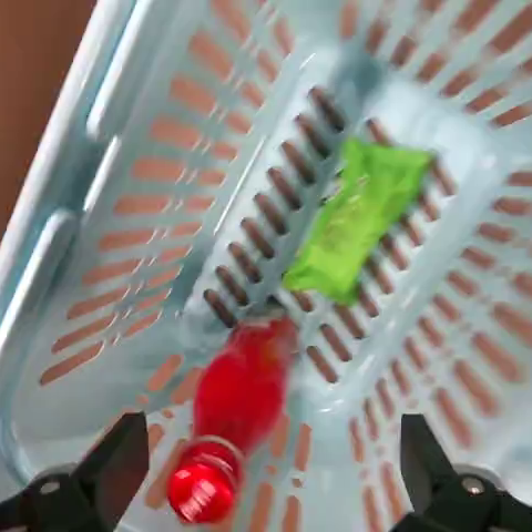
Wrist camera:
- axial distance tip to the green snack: 5.7 in
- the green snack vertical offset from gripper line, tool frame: Up by 2.9 in
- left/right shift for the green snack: Right by 1.8 in
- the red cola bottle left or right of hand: Left
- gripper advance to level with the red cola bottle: 2.2 in
